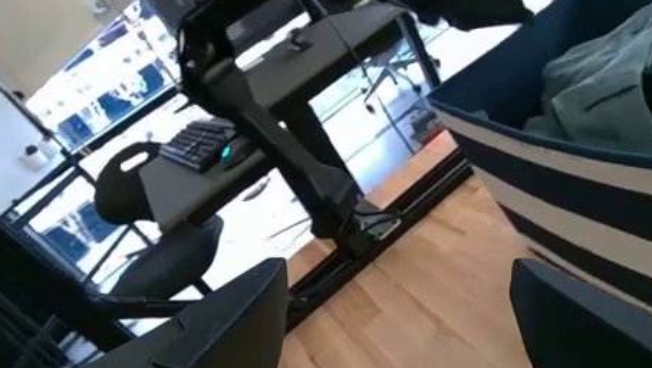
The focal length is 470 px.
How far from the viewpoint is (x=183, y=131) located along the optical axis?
1.510 metres

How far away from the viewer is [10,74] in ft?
9.898

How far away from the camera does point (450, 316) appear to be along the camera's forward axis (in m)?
0.607

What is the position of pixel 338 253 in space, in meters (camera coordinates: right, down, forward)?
(0.024, 0.125, 0.832)

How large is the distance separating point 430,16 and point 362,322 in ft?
1.488

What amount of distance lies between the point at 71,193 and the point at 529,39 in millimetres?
3226

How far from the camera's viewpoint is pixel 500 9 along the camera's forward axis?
15.66 inches

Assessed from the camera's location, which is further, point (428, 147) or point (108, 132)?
point (108, 132)

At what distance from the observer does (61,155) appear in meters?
3.136

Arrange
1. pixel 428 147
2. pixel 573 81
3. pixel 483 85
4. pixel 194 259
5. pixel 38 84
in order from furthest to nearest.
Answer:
1. pixel 38 84
2. pixel 194 259
3. pixel 428 147
4. pixel 483 85
5. pixel 573 81

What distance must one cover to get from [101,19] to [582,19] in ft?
10.591

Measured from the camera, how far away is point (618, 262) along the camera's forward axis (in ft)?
1.404

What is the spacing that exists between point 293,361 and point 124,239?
2.871 meters

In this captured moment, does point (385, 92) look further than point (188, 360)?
Yes

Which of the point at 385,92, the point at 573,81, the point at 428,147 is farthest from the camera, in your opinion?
the point at 385,92

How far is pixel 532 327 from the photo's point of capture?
0.301 ft

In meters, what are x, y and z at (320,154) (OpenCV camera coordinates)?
(-0.010, -0.072, 1.148)

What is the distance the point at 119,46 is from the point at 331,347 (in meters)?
3.086

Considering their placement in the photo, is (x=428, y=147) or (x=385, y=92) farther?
(x=385, y=92)

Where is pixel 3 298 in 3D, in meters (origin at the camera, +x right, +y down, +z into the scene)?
(-1.742, 0.621, 2.609)

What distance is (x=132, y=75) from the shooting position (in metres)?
3.274

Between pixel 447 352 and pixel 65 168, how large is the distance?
10.441 ft

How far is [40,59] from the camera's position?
10.027 feet
